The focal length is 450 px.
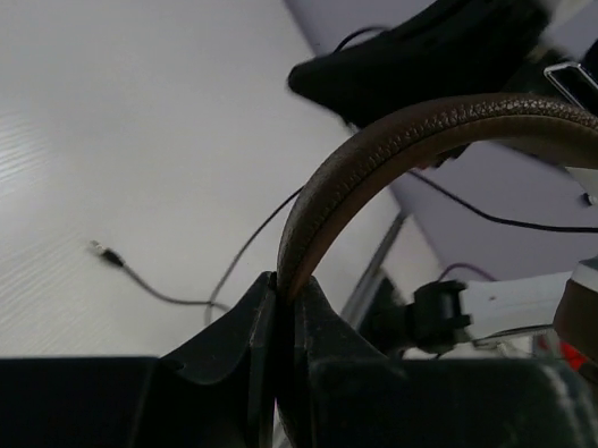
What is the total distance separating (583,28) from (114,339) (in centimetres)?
68.3

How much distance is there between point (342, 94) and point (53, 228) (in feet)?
0.84

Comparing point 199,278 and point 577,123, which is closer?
point 577,123

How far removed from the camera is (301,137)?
0.66m

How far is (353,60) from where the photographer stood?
242 millimetres

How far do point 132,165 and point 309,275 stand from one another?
35.3 centimetres

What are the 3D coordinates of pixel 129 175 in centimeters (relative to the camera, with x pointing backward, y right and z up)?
(-42.3, -16.1, 4.6)

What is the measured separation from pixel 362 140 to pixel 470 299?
491mm

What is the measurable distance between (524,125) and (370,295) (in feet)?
1.84

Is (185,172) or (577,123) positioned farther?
(185,172)

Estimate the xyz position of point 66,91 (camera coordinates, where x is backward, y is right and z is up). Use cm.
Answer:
(-40.1, -20.9, 11.9)

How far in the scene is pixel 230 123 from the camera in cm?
55.4

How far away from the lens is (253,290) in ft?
0.41

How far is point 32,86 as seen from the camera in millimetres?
379

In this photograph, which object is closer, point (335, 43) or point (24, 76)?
point (24, 76)

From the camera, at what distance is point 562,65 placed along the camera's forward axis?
20.8 cm

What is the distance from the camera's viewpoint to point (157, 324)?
0.40 metres

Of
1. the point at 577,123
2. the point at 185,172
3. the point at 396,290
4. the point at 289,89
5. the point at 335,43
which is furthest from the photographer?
the point at 335,43

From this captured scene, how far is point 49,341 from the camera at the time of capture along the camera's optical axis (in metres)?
0.33

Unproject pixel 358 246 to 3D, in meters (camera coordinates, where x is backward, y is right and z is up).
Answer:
(-0.687, 0.091, -0.035)

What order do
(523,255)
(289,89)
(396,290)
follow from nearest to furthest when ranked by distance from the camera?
(289,89) → (396,290) → (523,255)

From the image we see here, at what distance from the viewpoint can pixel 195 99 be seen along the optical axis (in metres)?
0.52

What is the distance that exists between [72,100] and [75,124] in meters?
0.02
